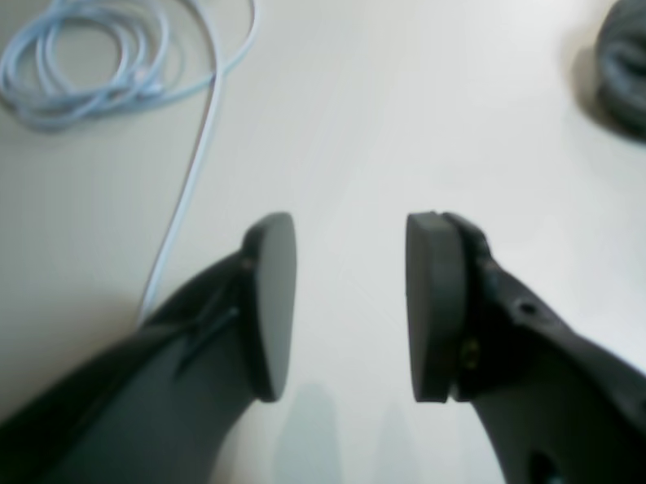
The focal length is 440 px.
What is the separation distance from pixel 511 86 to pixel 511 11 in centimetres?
6.0

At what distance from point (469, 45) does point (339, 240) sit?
0.15 meters

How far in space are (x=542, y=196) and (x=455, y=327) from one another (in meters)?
0.16

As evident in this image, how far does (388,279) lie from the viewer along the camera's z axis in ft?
0.70

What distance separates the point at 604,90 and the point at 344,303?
0.17 meters

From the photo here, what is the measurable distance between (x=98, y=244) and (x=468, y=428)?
20.8cm

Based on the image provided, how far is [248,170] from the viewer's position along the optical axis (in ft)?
0.83

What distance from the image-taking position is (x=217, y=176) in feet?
0.83

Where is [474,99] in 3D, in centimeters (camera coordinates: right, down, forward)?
(8.7, -8.1, 25.0)

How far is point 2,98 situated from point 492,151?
30.7 centimetres

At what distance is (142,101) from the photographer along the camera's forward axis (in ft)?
0.93

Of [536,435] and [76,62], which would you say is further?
[76,62]

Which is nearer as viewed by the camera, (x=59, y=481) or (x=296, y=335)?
(x=59, y=481)

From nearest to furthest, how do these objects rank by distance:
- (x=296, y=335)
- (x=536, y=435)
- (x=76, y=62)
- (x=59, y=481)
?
(x=59, y=481) → (x=536, y=435) → (x=296, y=335) → (x=76, y=62)

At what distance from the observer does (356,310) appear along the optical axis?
0.692 feet

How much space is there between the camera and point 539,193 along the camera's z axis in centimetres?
22.2

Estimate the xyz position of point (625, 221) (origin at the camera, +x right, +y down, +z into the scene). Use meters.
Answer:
(0.152, -0.010, 0.210)

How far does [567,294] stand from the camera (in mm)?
199

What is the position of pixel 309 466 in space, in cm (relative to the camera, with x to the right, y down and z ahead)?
(-0.5, 9.7, 18.6)

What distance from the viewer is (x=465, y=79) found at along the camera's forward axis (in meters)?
0.26

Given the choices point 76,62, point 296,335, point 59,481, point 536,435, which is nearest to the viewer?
point 59,481

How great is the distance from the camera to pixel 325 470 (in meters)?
0.18
